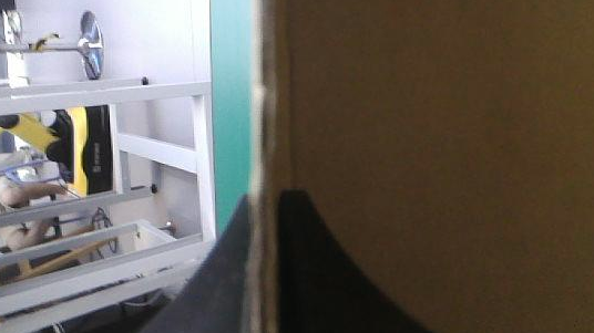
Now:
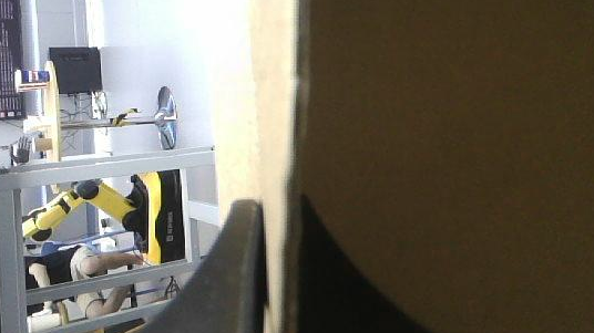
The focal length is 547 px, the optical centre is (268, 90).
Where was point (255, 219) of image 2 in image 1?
on the gripper
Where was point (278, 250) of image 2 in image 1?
moved
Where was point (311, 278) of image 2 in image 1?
on the gripper
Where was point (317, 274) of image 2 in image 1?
on the gripper
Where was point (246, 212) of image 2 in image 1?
on the gripper
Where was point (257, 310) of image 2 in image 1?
on the gripper
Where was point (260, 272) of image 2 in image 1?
on the gripper
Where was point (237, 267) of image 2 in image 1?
on the gripper
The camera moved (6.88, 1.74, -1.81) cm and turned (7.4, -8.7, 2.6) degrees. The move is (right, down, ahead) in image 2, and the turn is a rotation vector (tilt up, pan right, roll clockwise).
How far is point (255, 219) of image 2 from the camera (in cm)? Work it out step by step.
Match in image 1: it moves with the camera, so can't triangulate
Estimated depth ≈ 10.2 cm
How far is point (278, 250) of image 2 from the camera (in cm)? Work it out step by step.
Match in image 1: it moved, so can't triangulate
Estimated depth ≈ 9.4 cm
